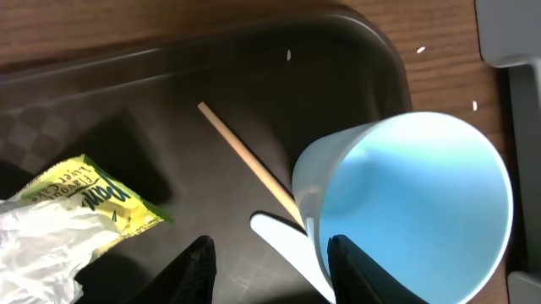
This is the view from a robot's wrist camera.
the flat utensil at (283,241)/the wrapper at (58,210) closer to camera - the wrapper
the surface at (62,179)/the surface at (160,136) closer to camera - the surface at (62,179)
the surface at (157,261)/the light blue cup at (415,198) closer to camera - the light blue cup at (415,198)
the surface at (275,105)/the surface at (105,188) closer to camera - the surface at (105,188)
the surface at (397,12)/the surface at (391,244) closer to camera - the surface at (391,244)
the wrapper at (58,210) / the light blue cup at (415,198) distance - 17.3 cm
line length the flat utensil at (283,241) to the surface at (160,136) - 9.9 cm
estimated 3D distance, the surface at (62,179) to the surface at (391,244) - 16.2 cm
